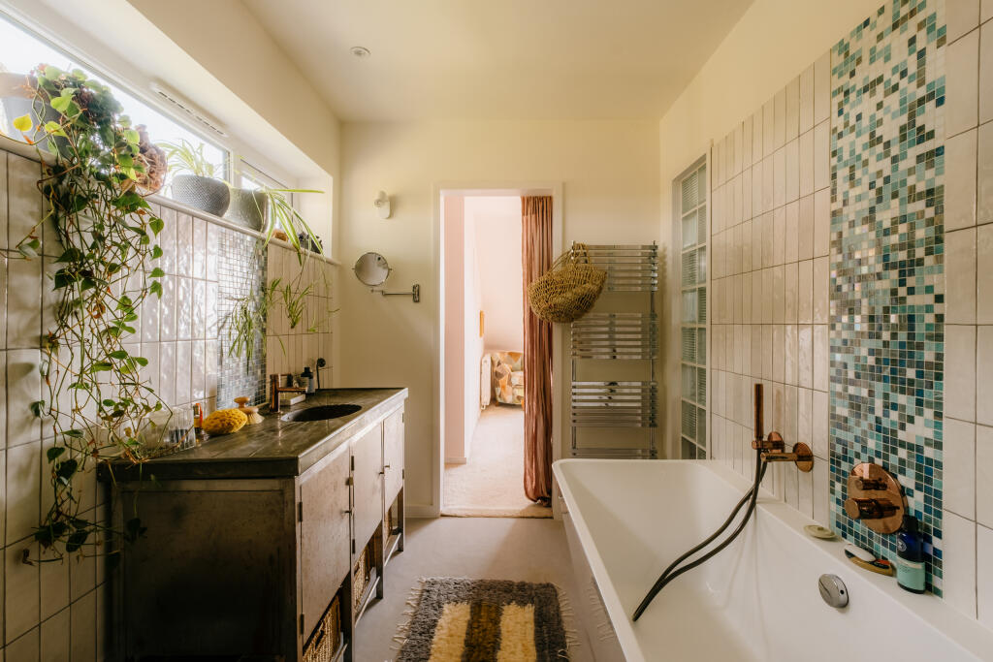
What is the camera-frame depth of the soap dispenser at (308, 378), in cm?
198.9
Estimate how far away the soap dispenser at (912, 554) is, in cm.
94.8
